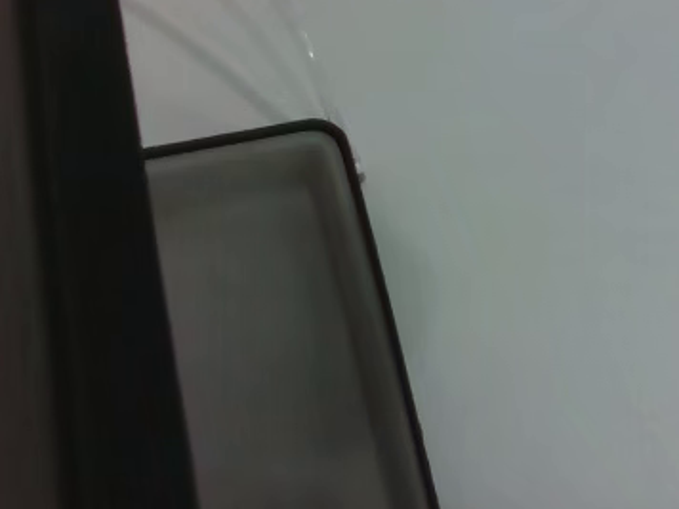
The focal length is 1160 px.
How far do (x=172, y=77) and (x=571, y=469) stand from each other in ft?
0.425

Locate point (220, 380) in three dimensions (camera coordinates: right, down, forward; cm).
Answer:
(-2.4, 2.6, 24.2)

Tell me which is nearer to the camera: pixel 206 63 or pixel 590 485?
pixel 590 485

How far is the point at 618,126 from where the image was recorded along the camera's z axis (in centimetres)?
27.6

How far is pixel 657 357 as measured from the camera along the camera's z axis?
248mm

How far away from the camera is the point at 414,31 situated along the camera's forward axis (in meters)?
0.287

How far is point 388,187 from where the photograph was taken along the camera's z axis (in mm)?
265

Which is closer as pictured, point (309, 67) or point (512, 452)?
point (512, 452)

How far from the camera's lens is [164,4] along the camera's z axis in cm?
29.0

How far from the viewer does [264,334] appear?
24.7cm

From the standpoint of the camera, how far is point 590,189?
267 millimetres

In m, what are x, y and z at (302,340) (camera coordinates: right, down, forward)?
(-0.008, 0.018, 0.246)

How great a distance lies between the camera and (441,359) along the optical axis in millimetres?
246

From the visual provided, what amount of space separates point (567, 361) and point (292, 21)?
0.108 metres

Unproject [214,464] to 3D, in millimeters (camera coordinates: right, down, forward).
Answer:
(-25, 42, 234)

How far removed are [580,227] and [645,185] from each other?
0.020 m

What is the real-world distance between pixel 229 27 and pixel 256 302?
0.075 m

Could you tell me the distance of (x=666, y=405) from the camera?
242 mm

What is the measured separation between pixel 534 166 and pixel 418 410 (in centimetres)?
6.8

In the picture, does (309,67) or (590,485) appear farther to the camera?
(309,67)

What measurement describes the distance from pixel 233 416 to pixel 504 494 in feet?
0.187
